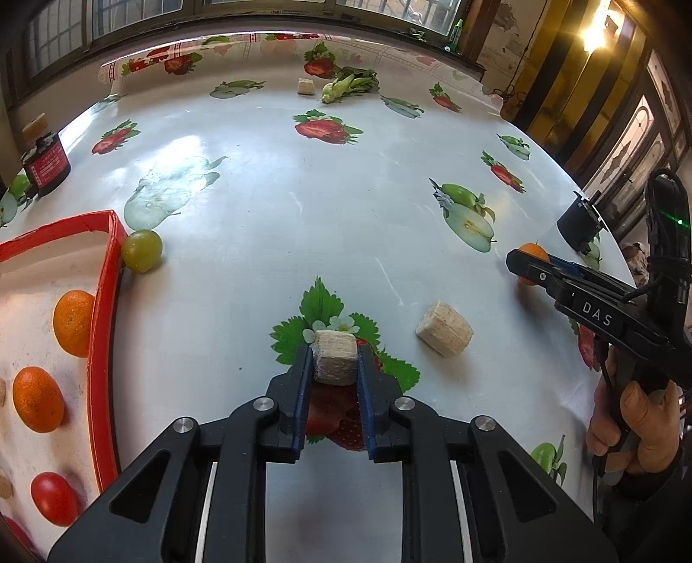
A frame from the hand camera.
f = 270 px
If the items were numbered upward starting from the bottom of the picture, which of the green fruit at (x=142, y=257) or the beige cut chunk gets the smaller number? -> The beige cut chunk
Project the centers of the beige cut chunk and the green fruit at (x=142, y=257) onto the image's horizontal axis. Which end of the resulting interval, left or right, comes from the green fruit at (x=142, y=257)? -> Left
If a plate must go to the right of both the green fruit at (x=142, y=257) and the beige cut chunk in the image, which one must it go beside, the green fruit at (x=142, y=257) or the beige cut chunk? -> The beige cut chunk
